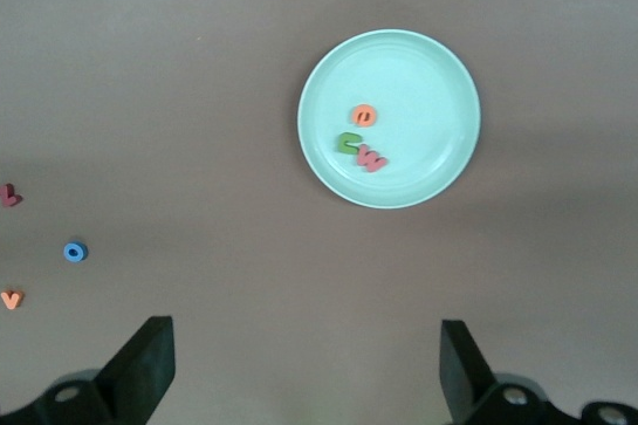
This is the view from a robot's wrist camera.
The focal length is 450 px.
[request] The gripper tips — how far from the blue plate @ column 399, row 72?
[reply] approximately 15.1 in
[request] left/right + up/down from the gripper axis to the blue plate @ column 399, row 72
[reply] 3.1 in right; 4.8 in up
